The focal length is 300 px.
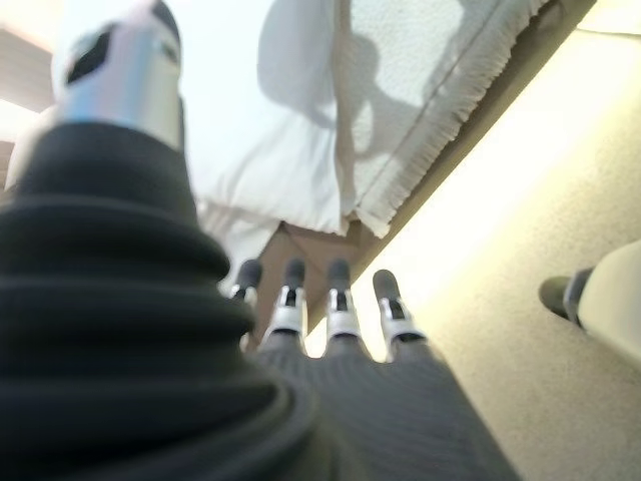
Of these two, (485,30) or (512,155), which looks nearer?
(485,30)

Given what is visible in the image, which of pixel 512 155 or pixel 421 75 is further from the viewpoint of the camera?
pixel 512 155

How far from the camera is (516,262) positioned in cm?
55.1

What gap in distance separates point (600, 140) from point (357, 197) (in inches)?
17.47

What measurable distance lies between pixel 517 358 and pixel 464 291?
0.141 m

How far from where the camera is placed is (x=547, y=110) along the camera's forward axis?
21.82 inches

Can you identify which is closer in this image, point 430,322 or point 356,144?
point 356,144

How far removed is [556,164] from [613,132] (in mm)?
93

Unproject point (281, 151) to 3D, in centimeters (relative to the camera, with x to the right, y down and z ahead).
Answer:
(-1.6, -13.3, 42.3)

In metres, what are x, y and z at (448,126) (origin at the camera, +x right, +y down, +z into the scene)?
(0.239, -0.183, 0.458)

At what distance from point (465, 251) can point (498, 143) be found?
227 mm

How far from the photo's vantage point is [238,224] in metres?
0.617

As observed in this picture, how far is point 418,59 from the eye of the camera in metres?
0.417

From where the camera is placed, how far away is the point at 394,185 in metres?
0.482

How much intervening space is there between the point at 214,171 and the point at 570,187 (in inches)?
24.36

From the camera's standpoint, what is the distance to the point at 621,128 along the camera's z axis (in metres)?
0.484

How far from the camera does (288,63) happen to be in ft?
1.337

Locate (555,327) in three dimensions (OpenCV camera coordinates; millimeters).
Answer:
(446, 139, 501)

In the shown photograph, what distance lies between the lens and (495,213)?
0.585m

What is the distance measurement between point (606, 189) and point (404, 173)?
353 mm

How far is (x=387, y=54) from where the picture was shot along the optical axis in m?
0.424
